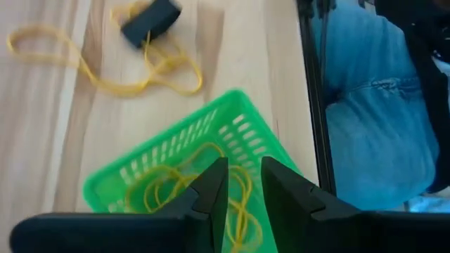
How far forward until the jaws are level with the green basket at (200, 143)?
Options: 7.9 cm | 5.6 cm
7.9 cm
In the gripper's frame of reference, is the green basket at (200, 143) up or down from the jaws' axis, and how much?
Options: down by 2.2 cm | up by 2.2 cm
down by 2.2 cm
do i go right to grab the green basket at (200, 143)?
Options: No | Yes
No
